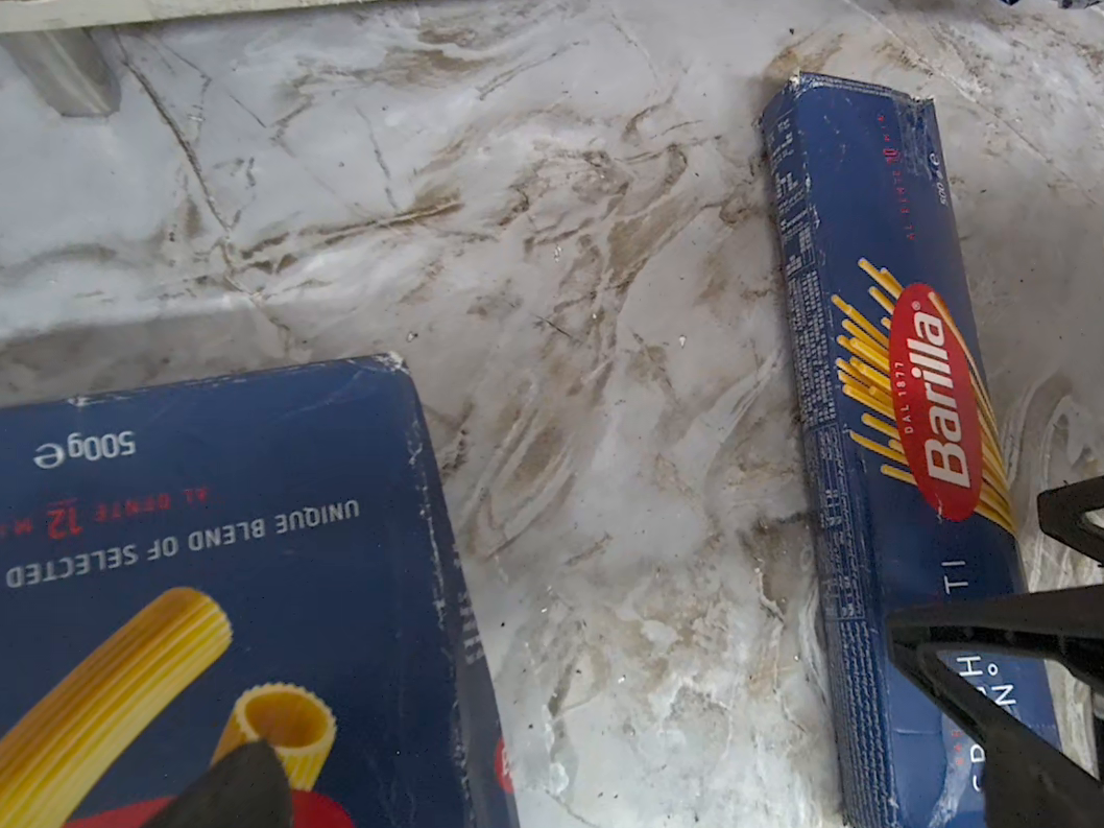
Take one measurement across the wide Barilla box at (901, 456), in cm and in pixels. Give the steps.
Actual span ~ 6.9 cm
Endpoints: (807, 468), (999, 445)
Span in pixels = sqrt((999 - 807)**2 + (468 - 445)**2) = 193 px
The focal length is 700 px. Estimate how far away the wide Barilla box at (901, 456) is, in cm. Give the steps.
Distance = focal length * actual span / span in pixels = 700 * 6.9 / 193 = 25.0 cm
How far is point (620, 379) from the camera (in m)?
0.266
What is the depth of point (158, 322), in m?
0.228
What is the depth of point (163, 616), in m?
0.148
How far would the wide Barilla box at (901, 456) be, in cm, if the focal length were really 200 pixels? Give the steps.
Distance = focal length * actual span / span in pixels = 200 * 6.9 / 193 = 7.2 cm
